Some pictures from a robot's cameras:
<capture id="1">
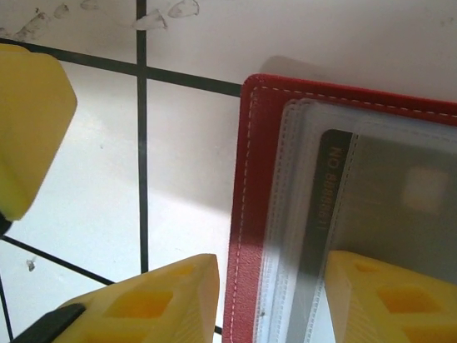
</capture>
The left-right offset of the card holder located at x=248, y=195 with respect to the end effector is 0.007 m left.
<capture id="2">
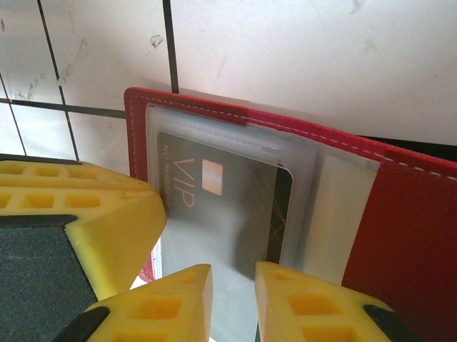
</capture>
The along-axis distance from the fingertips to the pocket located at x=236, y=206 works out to 0.012 m.
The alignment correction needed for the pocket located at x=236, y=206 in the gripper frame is 0.000 m right and 0.020 m up.
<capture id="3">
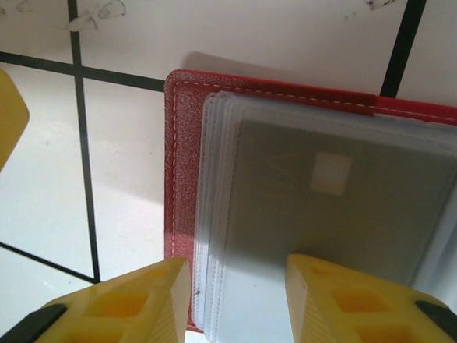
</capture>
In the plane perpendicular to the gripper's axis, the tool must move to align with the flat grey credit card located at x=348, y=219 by 0.030 m right and 0.021 m up.
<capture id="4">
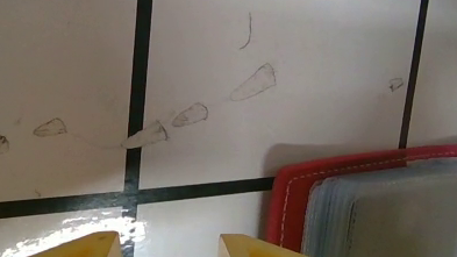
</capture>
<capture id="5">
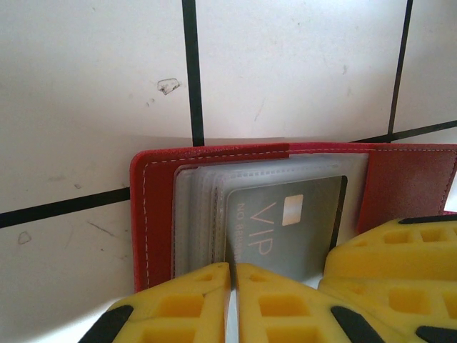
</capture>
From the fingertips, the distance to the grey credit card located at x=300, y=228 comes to 0.030 m.
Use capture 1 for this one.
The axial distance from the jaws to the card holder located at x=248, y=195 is 0.015 m.
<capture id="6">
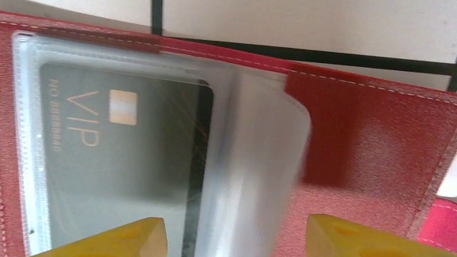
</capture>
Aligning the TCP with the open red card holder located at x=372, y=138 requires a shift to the right.
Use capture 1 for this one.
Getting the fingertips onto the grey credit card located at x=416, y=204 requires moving 0.035 m right, 0.025 m up and 0.002 m back.
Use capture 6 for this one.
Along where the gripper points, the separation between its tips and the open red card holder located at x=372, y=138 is 0.025 m.
